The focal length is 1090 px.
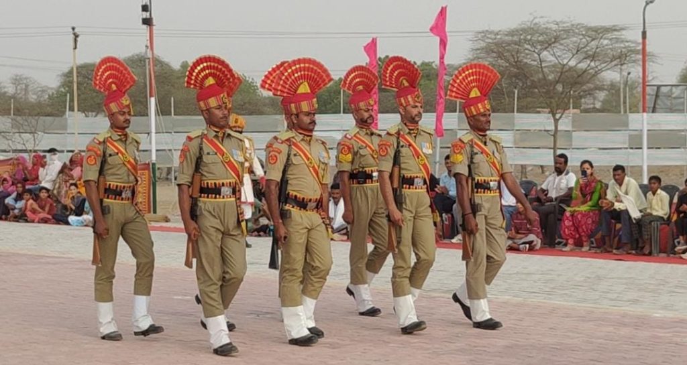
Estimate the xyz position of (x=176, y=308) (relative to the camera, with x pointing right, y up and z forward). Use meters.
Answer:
(-1.69, -1.27, 11.05)

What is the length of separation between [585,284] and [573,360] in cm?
508

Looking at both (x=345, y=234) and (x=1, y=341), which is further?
(x=345, y=234)

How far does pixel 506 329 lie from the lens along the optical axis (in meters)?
9.64

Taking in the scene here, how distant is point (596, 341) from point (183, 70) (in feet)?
171

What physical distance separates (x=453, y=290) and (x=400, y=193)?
10.2ft

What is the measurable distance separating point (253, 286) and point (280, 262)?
3.17m

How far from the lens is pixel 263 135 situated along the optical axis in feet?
105

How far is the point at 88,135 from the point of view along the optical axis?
34750 mm

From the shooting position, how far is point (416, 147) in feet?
32.3

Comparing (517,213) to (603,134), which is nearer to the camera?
(517,213)

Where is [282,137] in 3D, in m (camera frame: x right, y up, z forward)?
(-0.50, 0.37, 9.02)

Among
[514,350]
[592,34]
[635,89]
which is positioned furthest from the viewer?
[635,89]

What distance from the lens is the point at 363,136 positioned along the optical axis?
10.2 metres

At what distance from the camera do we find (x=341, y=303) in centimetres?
1147

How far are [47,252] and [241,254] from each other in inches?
384

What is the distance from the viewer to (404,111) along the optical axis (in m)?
9.95

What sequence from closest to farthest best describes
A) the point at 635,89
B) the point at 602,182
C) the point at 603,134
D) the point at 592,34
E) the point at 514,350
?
the point at 514,350 < the point at 602,182 < the point at 603,134 < the point at 592,34 < the point at 635,89

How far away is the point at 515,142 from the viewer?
31.4 meters

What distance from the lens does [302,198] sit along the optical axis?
29.3 feet

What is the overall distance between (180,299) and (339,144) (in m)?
2.81

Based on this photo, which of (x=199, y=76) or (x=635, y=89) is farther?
(x=635, y=89)

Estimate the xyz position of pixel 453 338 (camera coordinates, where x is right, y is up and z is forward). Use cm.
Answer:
(92, -131, 915)
